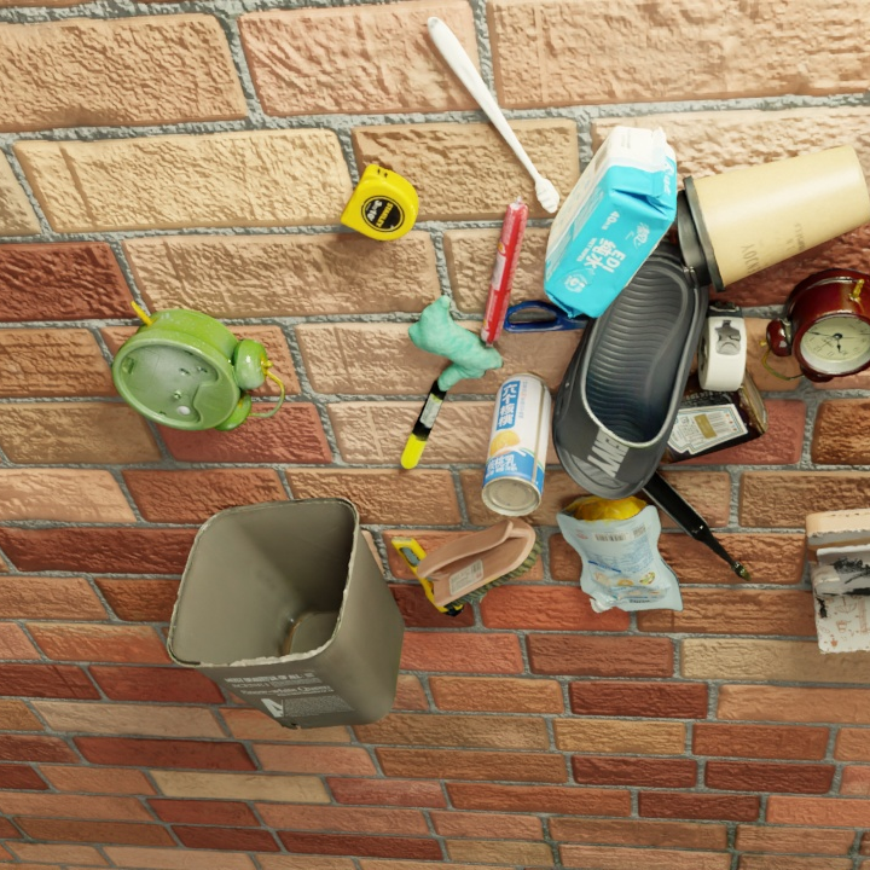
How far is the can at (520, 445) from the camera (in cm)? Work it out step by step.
Opposite edges: (529, 373), (508, 516)
True span parallel to the image plane ~ 13.2 cm
Span in the image = sqrt((529 - 508)**2 + (516 - 373)**2) = 145 px
Focal length ~ 1110 px
Depth = focal length * true span / span in the image = 1110 * 13.2 / 145 = 101.0 cm
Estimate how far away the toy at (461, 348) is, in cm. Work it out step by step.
Opposite edges: (427, 305), (480, 377)
True span parallel to the image plane ~ 8.1 cm
Span in the image = sqrt((480 - 427)**2 + (377 - 305)**2) = 89 px
Depth = focal length * true span / span in the image = 1110 * 8.1 / 89 = 101.0 cm
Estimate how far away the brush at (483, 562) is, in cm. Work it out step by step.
Opposite edges: (421, 579), (529, 523)
True span parallel to the image plane ~ 13.3 cm
Span in the image = sqrt((529 - 421)**2 + (579 - 523)**2) = 122 px
Depth = focal length * true span / span in the image = 1110 * 13.3 / 122 = 121.0 cm
